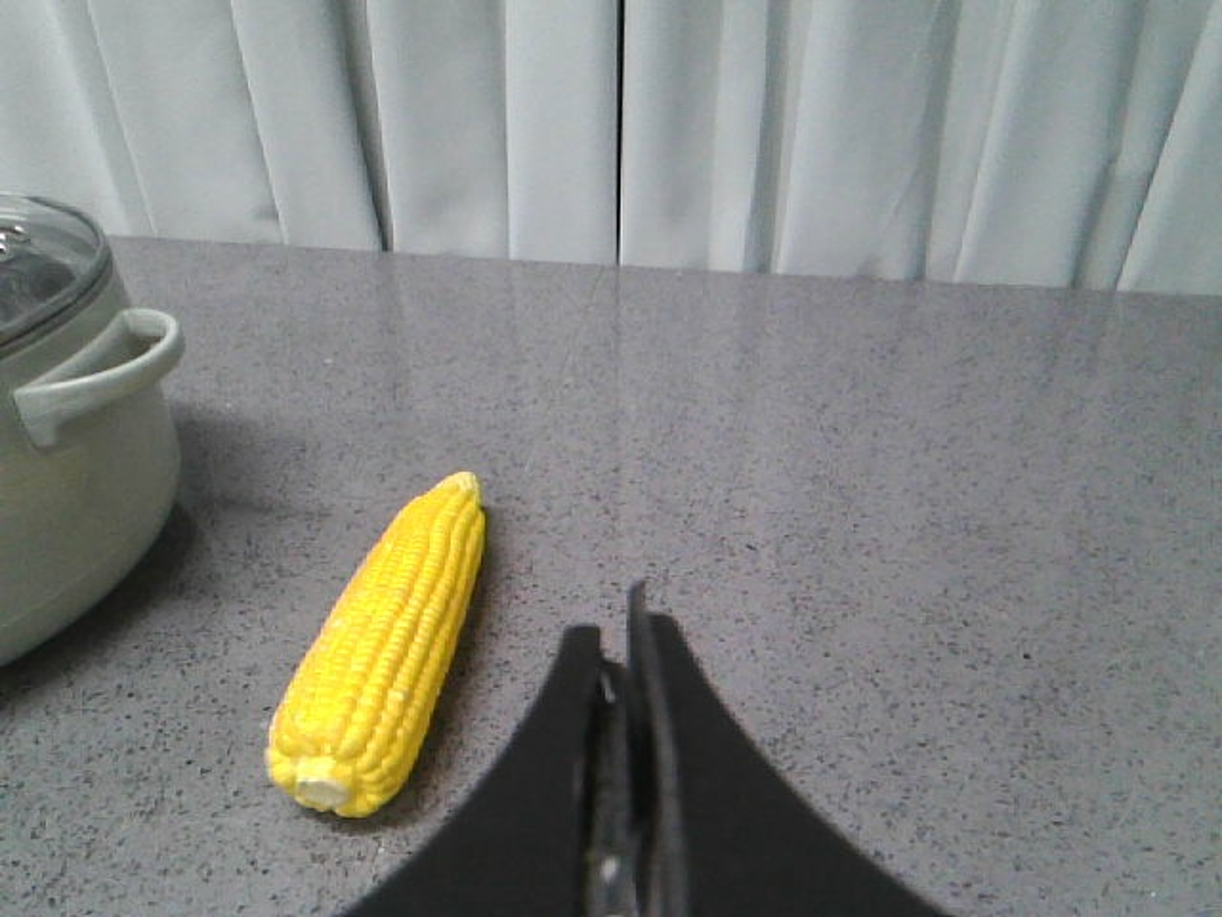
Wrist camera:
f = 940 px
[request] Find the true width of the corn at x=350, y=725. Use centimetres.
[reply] It measures about 4.8 cm.
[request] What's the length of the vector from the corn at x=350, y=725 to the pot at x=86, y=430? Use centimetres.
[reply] They're about 16.2 cm apart.
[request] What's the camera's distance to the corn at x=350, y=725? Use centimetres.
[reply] That's 31.0 cm.
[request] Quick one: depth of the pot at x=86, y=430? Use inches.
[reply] Roughly 14.4 in.
